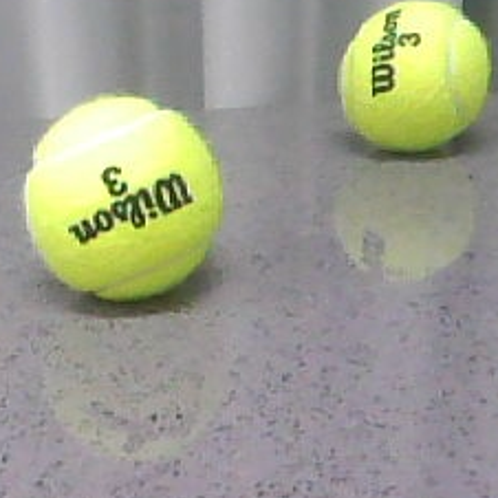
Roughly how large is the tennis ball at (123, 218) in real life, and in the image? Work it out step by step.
True size ≈ 6.8 cm
Endpoints: (123, 95), (123, 300)
Size in the image = 300 - 95 = 205 px
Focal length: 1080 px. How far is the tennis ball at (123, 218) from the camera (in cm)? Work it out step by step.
Depth = focal length · true size / size in the image = 1080 · 6.8 / 205 = 35.8 cm
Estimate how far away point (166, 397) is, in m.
0.315
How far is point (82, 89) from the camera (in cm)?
63.1
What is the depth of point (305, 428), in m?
0.294
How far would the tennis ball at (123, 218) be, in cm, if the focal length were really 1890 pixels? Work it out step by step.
Depth = focal length · true size / size in the image = 1890 · 6.8 / 205 = 62.7 cm
